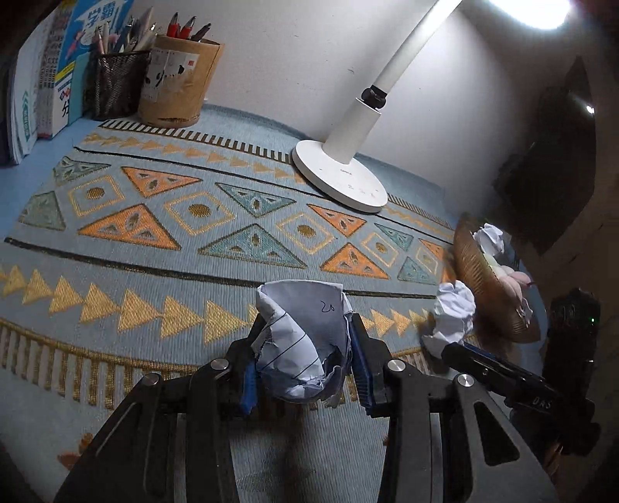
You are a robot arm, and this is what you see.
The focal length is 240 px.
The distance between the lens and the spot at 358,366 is 84 mm.
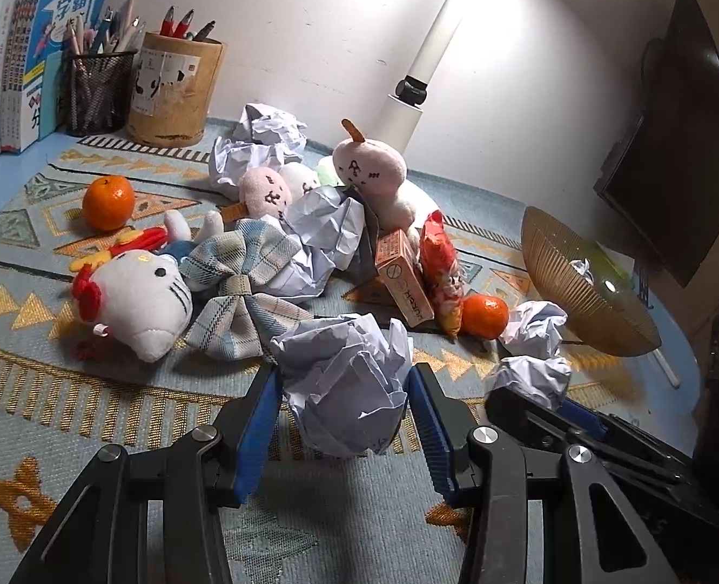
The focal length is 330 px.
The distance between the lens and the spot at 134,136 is 264 mm.
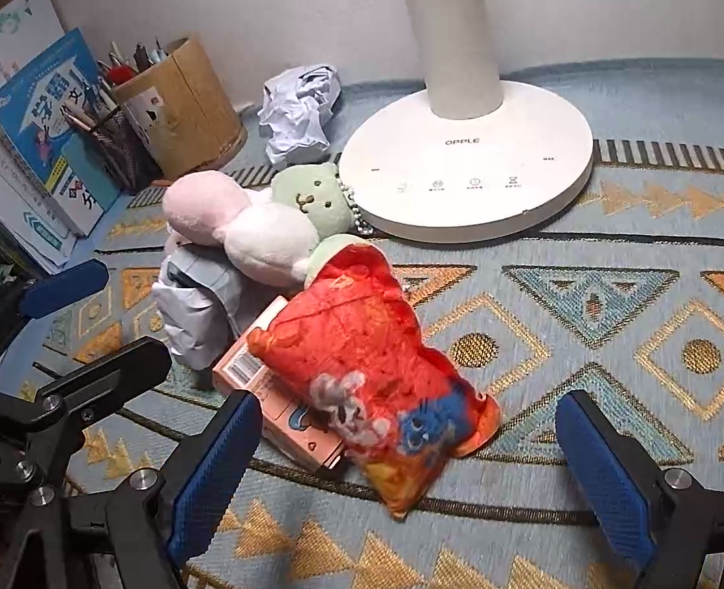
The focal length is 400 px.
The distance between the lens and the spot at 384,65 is 294 mm.
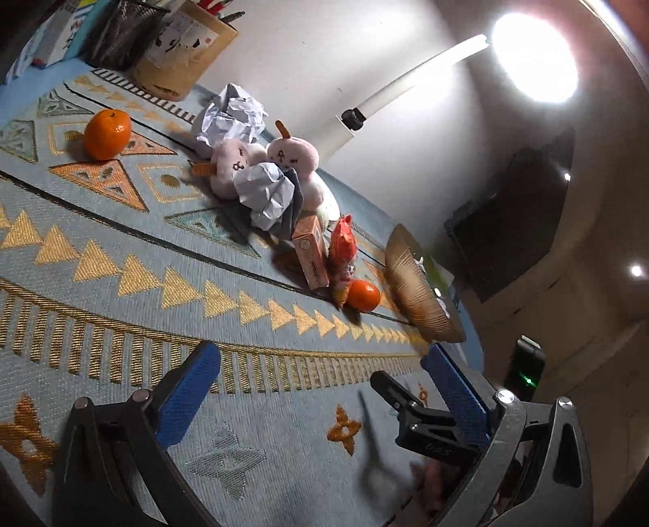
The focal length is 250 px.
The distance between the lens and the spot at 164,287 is 119 mm.
